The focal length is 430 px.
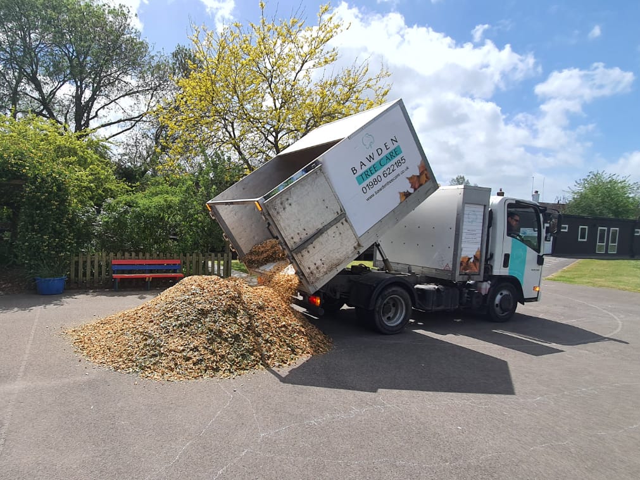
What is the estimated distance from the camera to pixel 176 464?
3122mm

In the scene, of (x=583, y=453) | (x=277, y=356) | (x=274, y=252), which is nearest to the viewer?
(x=583, y=453)

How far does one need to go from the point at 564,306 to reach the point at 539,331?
4183mm

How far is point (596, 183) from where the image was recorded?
4922cm

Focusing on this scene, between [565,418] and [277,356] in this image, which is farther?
[277,356]

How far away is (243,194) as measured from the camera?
750 cm

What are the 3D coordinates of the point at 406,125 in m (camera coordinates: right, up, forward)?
(1.28, 1.78, 7.01)

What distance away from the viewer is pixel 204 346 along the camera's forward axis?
5.36 m

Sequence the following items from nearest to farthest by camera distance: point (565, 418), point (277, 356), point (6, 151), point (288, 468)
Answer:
point (288, 468)
point (565, 418)
point (277, 356)
point (6, 151)

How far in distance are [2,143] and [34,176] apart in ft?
4.76

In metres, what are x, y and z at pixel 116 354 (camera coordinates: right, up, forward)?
(-2.64, -1.49, 5.27)

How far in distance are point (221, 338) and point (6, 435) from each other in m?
2.68

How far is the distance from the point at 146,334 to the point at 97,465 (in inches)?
103

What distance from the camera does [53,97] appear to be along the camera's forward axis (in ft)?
73.9

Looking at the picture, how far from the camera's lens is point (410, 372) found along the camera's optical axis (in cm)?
579

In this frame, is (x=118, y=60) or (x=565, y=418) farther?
(x=118, y=60)

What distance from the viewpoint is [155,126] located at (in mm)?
23909

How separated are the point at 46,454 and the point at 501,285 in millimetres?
8406

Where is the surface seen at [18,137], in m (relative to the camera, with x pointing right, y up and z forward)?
(-7.73, 2.65, 10.03)

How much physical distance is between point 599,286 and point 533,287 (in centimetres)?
990

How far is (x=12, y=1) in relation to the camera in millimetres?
19700

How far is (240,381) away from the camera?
497 cm

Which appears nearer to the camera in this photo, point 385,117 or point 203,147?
point 385,117
